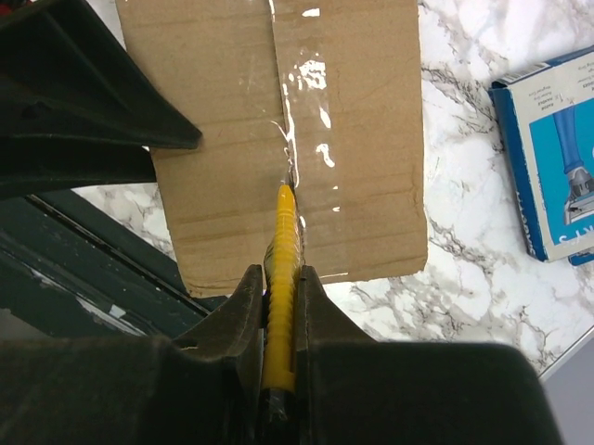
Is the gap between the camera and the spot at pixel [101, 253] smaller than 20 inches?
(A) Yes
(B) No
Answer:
A
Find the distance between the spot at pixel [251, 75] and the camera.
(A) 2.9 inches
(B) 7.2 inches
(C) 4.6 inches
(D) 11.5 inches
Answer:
B
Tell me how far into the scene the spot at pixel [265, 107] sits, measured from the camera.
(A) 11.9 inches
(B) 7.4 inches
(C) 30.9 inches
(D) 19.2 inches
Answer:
B
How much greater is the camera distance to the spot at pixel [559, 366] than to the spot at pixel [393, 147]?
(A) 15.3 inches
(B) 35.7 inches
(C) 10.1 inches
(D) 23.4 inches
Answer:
C
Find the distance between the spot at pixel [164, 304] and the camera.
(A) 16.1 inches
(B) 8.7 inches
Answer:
A
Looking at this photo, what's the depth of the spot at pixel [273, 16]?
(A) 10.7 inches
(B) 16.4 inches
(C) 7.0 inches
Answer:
C
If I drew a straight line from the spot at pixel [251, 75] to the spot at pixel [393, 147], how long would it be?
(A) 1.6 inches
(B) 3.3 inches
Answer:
B
